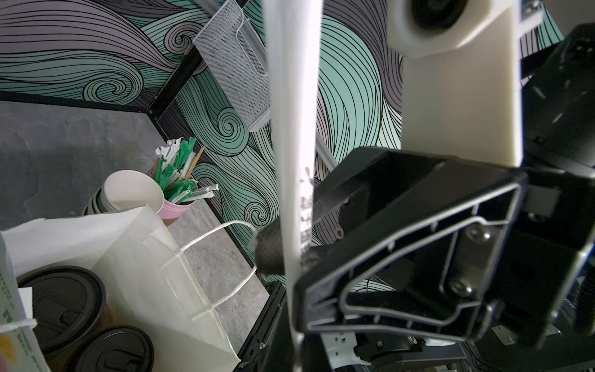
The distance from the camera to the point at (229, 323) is 546 millimeters.
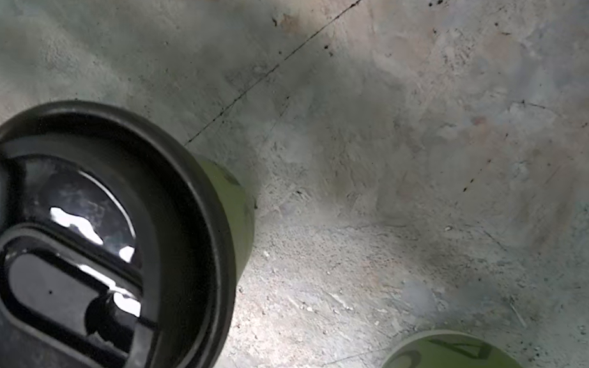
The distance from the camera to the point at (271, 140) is 215 millimeters.
